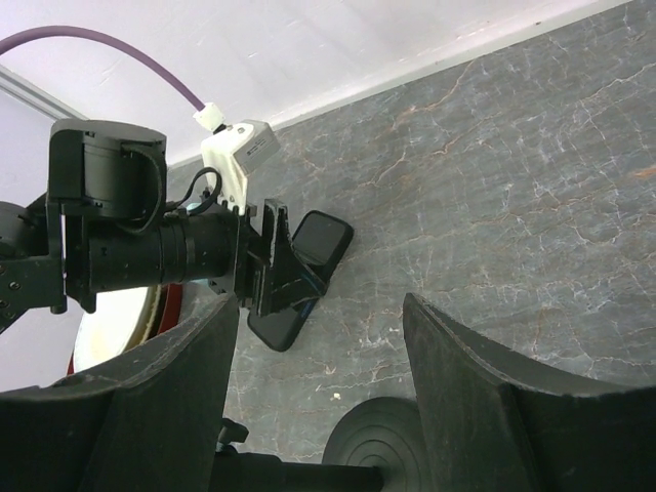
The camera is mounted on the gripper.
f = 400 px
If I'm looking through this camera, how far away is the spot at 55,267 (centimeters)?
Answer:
24.9 cm
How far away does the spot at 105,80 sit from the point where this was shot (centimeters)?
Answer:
67.0 cm
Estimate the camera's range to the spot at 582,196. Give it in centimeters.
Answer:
28.2 cm
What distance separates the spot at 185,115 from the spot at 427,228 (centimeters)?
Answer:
53.1 cm
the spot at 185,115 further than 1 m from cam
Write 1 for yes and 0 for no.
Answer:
0
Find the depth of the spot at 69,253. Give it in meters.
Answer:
0.263 m
